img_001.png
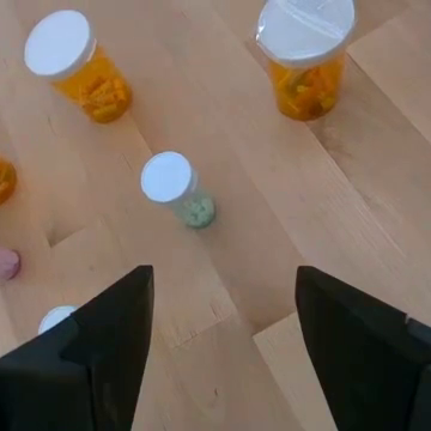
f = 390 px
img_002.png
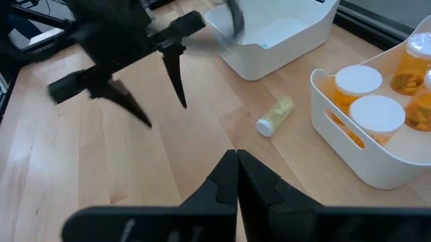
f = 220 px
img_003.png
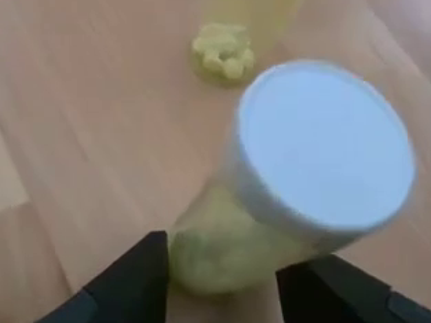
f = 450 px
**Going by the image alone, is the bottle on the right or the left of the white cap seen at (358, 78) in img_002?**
Left.

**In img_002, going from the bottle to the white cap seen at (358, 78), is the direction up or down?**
Up.

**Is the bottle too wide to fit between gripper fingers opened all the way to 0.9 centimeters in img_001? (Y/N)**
Y.

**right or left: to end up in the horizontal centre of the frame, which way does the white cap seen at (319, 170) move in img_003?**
Left.

